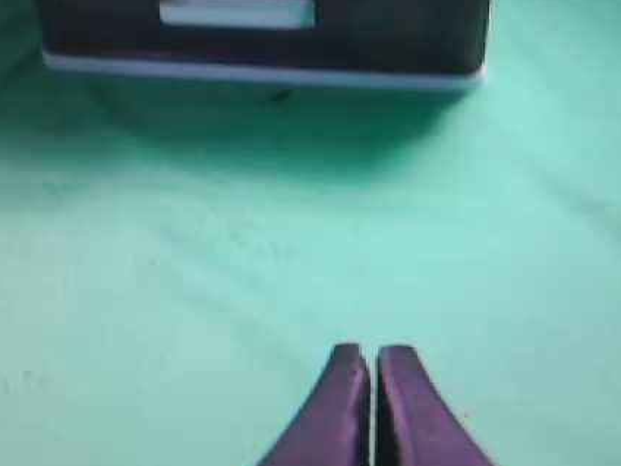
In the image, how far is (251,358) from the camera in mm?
297

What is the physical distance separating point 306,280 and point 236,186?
90 millimetres

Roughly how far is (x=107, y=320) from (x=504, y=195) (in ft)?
0.666

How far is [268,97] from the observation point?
479mm

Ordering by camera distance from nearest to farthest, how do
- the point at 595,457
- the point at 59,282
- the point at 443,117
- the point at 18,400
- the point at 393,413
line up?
the point at 393,413
the point at 595,457
the point at 18,400
the point at 59,282
the point at 443,117

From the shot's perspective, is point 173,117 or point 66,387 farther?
point 173,117

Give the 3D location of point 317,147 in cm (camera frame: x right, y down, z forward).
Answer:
(0.4, -5.1, 42.4)

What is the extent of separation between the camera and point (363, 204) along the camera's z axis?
0.375m

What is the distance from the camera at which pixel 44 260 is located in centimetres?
35.9

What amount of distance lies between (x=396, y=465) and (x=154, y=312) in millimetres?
251

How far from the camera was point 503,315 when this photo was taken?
30.2cm

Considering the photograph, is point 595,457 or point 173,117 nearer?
point 595,457

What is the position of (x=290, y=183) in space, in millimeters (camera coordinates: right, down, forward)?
(-11, -27, 394)

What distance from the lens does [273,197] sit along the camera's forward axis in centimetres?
38.5

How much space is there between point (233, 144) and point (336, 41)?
0.347 feet

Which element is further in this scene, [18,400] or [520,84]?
[520,84]

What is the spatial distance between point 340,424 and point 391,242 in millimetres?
261

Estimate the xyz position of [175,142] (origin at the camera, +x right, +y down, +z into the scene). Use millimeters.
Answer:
(-81, -55, 439)

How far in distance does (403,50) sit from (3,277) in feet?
0.899

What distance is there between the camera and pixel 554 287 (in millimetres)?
314

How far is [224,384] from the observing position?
0.942 feet

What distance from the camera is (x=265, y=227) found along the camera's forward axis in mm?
365

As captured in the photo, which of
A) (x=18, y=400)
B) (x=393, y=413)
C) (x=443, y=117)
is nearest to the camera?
(x=393, y=413)
